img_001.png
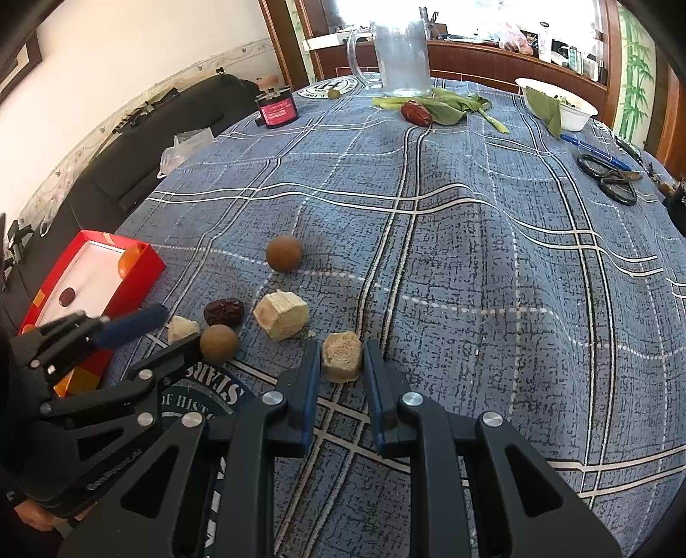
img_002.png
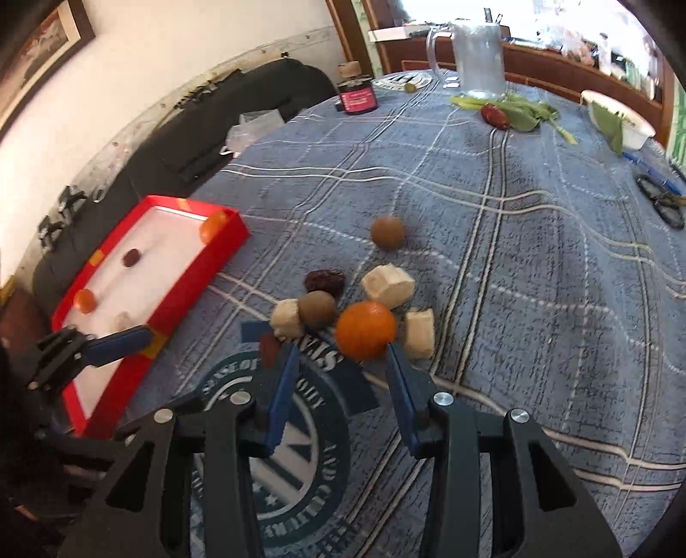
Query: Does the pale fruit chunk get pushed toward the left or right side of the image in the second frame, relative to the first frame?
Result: right
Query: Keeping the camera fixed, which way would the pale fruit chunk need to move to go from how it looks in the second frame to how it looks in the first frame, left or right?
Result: left
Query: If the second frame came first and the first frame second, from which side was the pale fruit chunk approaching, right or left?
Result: right
